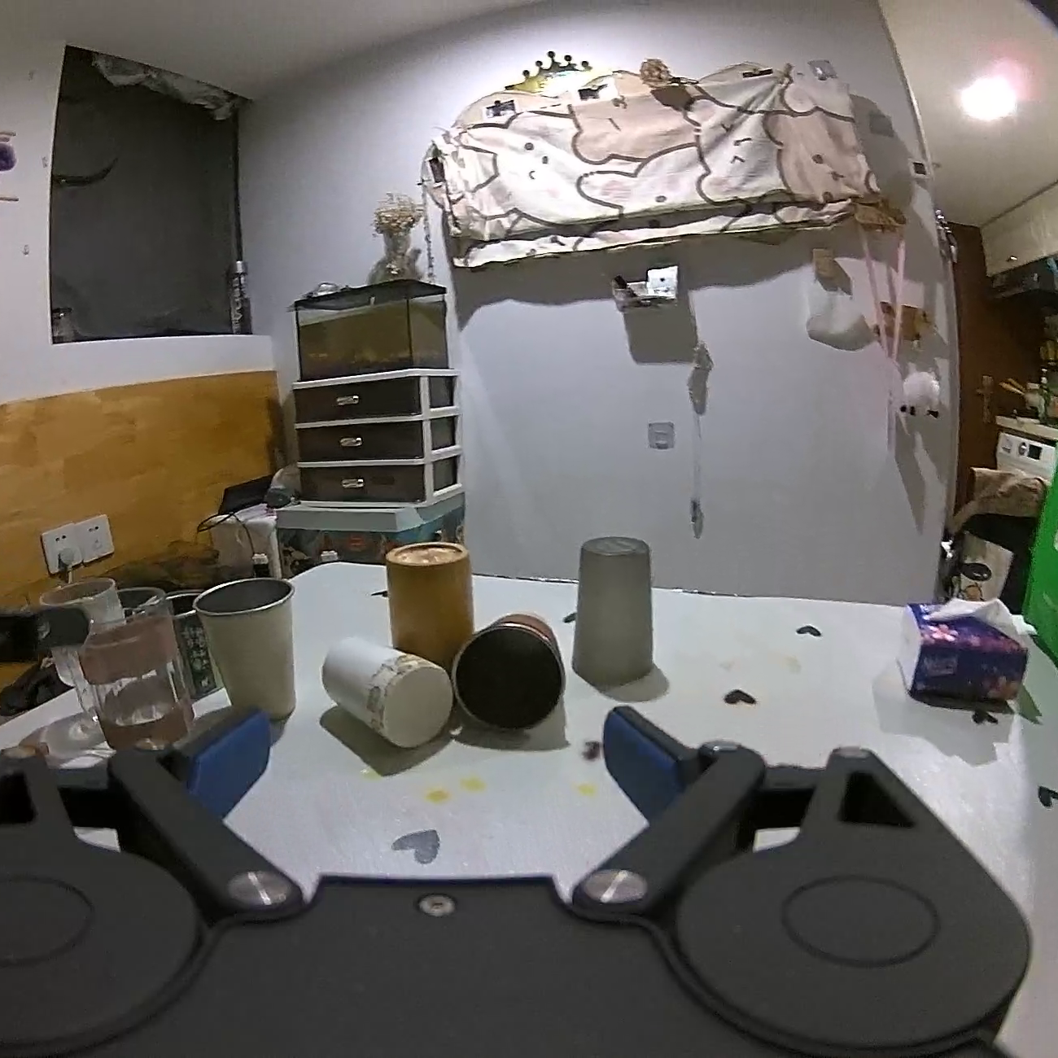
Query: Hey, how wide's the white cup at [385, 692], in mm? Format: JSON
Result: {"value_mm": 60}
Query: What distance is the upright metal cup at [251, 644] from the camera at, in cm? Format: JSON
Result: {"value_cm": 45.2}
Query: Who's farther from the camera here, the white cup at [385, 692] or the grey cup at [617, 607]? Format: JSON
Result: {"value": "grey cup"}
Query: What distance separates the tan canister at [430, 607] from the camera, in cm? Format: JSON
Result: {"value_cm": 47.6}
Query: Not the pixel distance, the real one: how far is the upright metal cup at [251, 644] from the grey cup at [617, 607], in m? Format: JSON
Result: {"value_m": 0.299}
